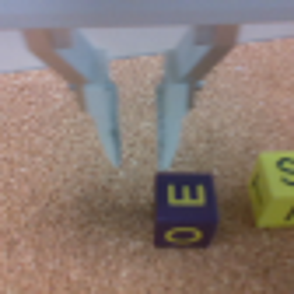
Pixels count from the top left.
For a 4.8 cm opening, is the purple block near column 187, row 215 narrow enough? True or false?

True.

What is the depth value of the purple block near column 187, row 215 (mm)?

209 mm, roughly.

